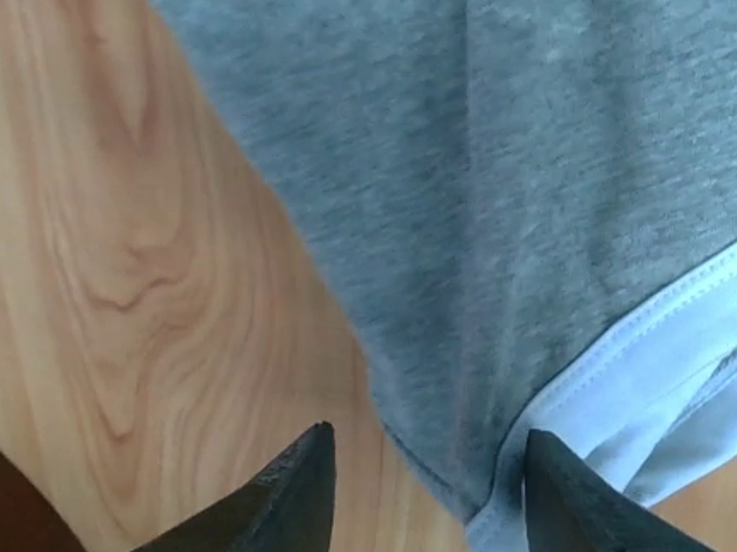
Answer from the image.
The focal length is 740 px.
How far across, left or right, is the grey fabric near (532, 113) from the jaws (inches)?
0.7 inches to the right.
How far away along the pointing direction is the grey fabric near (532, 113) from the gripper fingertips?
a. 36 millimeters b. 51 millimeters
a
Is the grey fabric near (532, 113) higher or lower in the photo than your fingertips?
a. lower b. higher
b
